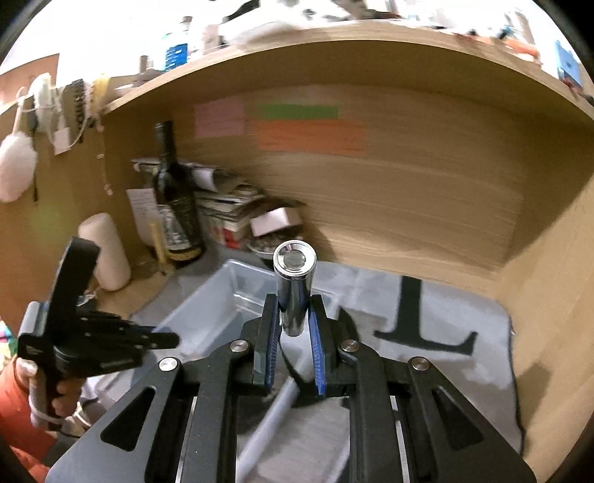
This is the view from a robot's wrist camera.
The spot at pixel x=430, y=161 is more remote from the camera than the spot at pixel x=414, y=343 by 4.1 cm.
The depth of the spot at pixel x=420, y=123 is 28.6 cm.
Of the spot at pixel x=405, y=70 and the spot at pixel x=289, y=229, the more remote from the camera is the spot at pixel x=289, y=229.
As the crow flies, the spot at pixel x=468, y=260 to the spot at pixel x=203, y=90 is 56.5 cm.
